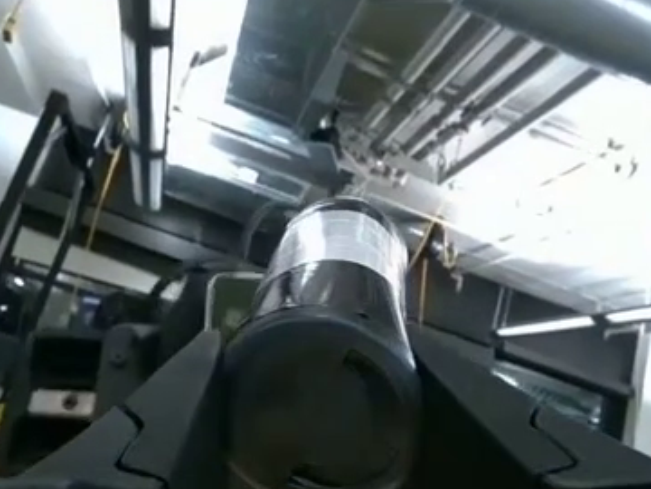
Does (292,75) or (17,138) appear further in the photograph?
(17,138)

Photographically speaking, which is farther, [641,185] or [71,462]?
[641,185]

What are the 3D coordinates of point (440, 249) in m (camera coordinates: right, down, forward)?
(0.890, 0.038, 4.768)

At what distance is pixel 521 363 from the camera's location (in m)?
4.973

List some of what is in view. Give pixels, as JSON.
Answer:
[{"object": "clear cylinder", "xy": [322, 348]}]

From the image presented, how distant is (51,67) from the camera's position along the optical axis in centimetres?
347.5

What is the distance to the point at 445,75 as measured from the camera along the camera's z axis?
3091mm

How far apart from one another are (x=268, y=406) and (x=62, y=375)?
0.551 ft

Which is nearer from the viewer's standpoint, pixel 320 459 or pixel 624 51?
pixel 320 459

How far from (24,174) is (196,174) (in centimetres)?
278.3

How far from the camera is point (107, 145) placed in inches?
158.46

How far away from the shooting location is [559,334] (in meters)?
5.098

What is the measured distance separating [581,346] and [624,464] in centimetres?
552.3

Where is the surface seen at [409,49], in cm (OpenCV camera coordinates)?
(40.1, -95.1, 295.3)

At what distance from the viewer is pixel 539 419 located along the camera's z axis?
73 mm

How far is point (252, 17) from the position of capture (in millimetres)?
2703

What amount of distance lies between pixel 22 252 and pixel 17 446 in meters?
4.321

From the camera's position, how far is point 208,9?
9.311ft
